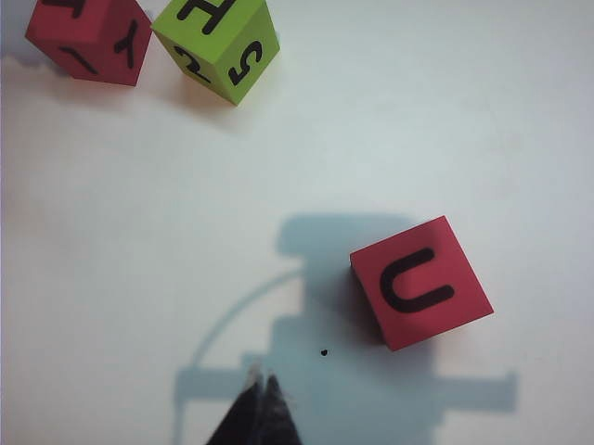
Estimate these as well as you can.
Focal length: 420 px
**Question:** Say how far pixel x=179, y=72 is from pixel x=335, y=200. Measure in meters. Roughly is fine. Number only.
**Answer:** 0.15

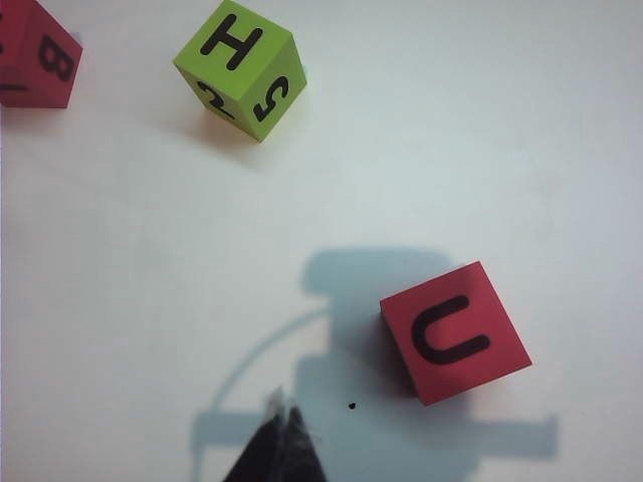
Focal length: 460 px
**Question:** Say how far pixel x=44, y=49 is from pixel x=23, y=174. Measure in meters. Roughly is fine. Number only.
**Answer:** 0.08

